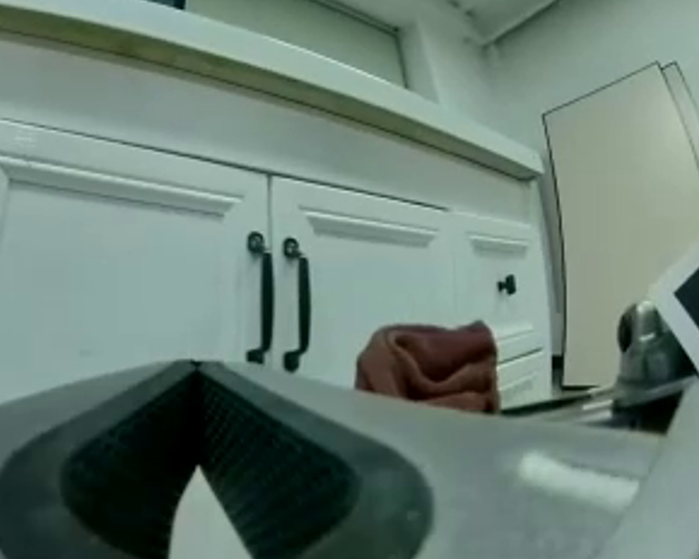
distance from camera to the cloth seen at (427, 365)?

approx. 18.6 cm

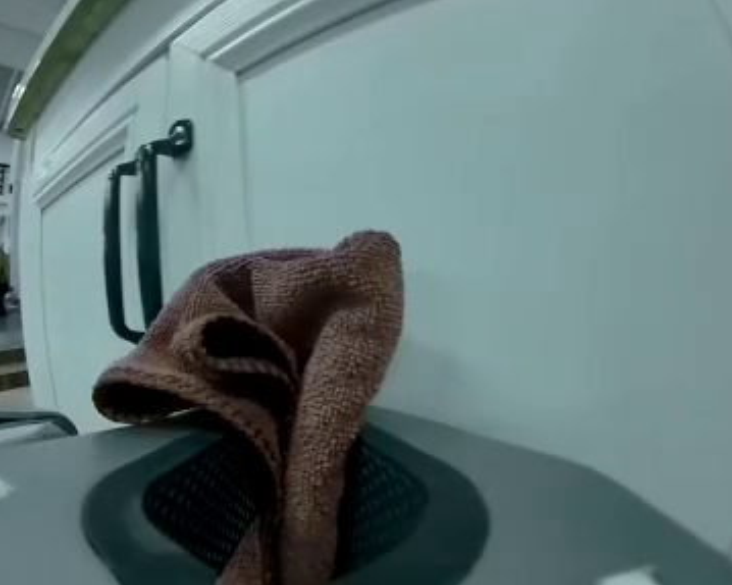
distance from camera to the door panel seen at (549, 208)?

approx. 8.2 cm

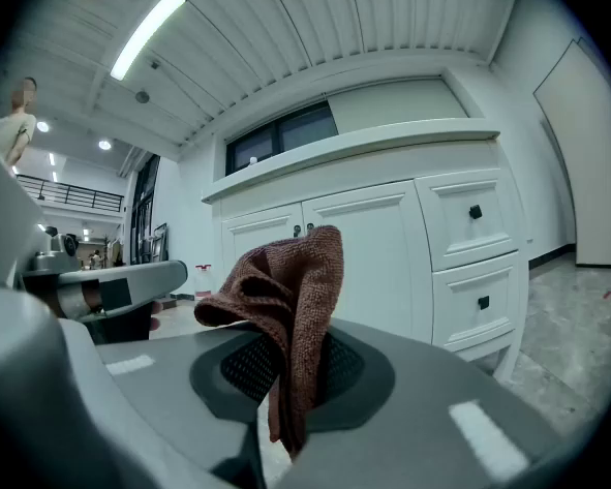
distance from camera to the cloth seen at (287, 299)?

approx. 8.8 cm

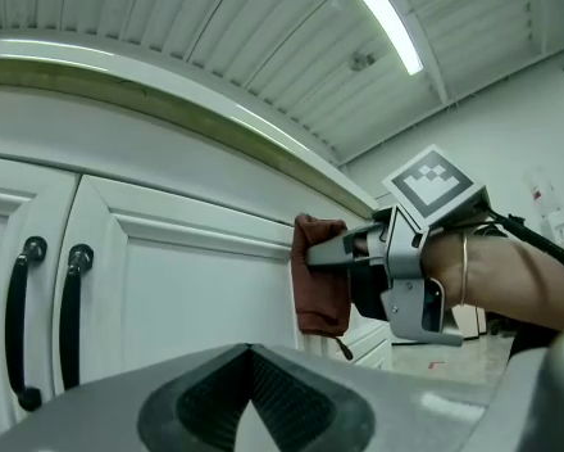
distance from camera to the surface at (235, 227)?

approx. 20.7 cm

